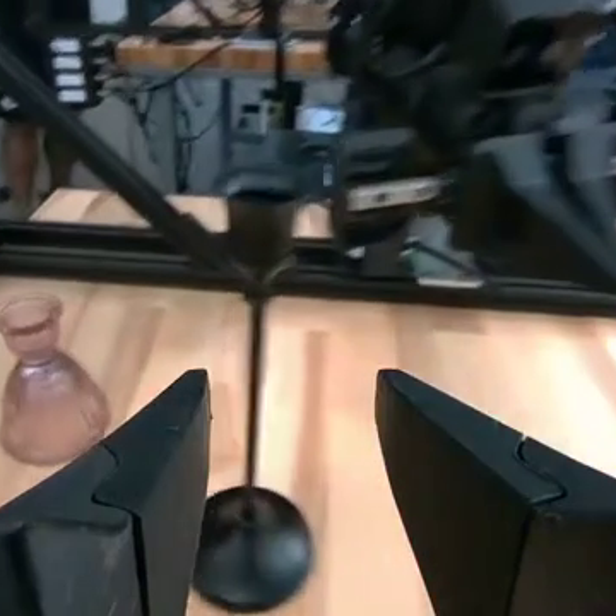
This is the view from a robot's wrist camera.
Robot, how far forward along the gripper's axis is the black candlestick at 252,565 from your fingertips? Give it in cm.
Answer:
11.3 cm
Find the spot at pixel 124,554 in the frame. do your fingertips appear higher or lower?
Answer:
higher
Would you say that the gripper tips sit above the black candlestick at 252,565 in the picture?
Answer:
yes
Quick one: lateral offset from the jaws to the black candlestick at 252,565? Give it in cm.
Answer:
1.1 cm to the left
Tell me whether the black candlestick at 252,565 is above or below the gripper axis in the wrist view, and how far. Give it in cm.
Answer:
15.7 cm down
